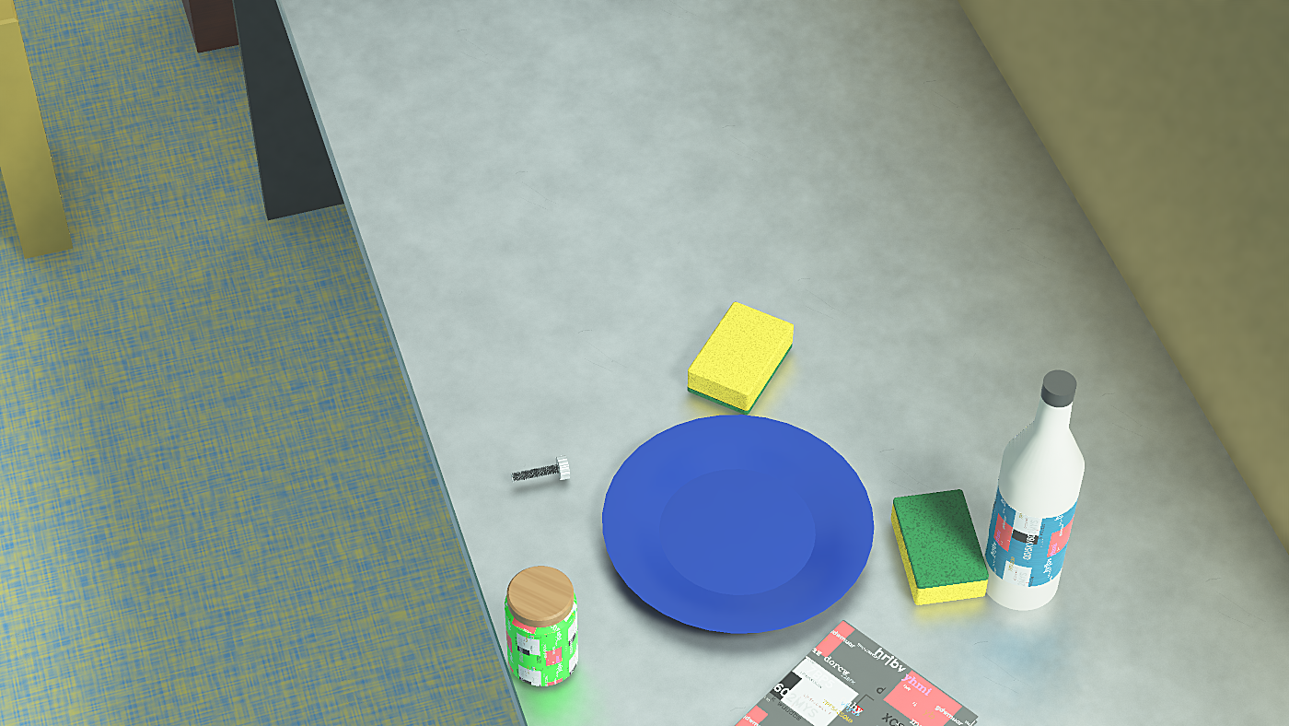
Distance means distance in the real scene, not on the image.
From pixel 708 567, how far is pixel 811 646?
0.437 feet

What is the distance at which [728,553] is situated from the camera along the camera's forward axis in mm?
2496

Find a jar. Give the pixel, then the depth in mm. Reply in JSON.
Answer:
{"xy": [541, 626], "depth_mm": 2320}

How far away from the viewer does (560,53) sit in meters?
2.97

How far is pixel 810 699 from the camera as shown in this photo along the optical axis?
93.69 inches

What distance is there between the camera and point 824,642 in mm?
2421

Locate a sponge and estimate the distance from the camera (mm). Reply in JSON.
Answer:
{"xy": [939, 547], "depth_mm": 2465}

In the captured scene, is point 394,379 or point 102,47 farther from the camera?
point 102,47

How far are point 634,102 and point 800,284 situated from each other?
334 mm

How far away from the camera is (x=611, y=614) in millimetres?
2453

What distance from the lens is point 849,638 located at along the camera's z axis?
2424mm

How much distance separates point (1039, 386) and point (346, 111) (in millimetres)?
858

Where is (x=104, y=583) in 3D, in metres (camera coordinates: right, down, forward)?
(-0.738, 0.301, 3.446)

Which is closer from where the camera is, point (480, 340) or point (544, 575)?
point (544, 575)

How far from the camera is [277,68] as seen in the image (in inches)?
144.28

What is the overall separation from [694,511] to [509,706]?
2.887 feet

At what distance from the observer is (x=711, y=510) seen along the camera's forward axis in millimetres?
2530

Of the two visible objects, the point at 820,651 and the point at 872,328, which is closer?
the point at 820,651

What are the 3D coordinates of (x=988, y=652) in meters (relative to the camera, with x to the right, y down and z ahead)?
(0.331, 0.279, 2.427)
